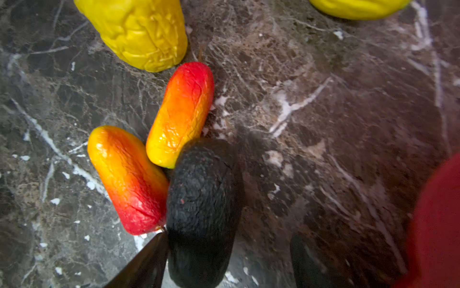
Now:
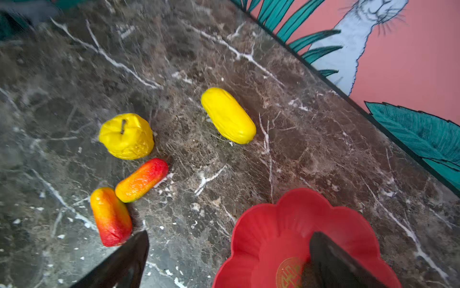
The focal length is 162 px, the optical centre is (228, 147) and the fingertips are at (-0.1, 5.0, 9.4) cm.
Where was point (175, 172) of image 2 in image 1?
[229, 94]
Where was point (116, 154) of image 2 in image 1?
[119, 47]
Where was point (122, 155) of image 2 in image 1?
[128, 46]
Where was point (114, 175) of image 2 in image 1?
[126, 103]
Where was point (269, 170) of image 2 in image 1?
[435, 82]
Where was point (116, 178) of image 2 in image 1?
[129, 108]
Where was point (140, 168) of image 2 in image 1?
[169, 87]
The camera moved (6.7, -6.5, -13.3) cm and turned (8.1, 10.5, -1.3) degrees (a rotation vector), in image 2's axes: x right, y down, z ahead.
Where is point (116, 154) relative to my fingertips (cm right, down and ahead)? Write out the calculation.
Match in image 1: (119, 47)
Lens distortion: small
Corrected for the turn = (119, 47) rotated by (-8.1, -10.5, 1.3) degrees = (83, 61)
Disparity in y = 61 - 154 = -93 px
Pixels from centre = 61 - 147 = -86 px
Depth = (focal length * move down - pixels from centre * move ahead) / disparity = (162 * (-6.5) - (-86) * (-13.3)) / (-93) = (-1053 - 1143.8) / (-93) = -2196.8 / (-93) = 23.6 cm
Right of the camera = (x - centre x) * depth / focal length = (116 - 228) * 23.6 / 162 = -16.3 cm
Down from the camera = (y - centre y) * depth / focal length = (154 - 147) * 23.6 / 162 = 1.0 cm
From the fingertips = (right, down, depth) - fingertips = (-16.3, 1.0, 23.6) - (-0.1, 5.0, 9.4) = (-16.2, -4.0, 14.2) cm
Between the fingers? no
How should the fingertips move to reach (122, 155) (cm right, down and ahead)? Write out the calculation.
Match in image 1: (128, 46)
Lens distortion: small
Corrected for the turn = (128, 46) rotated by (-8.1, -10.5, 1.3) degrees = (94, 62)
Disparity in y = 62 - 155 = -93 px
Pixels from centre = 62 - 147 = -85 px
Depth = (focal length * move down - pixels from centre * move ahead) / disparity = (162 * (-6.5) - (-85) * (-13.3)) / (-93) = (-1053 - 1130.5) / (-93) = -2183.5 / (-93) = 23.5 cm
Right of the camera = (x - centre x) * depth / focal length = (122 - 228) * 23.5 / 162 = -15.4 cm
Down from the camera = (y - centre y) * depth / focal length = (155 - 147) * 23.5 / 162 = 1.2 cm
From the fingertips = (right, down, depth) - fingertips = (-15.4, 1.2, 23.5) - (-0.1, 5.0, 9.4) = (-15.3, -3.8, 14.1) cm
Between the fingers? no
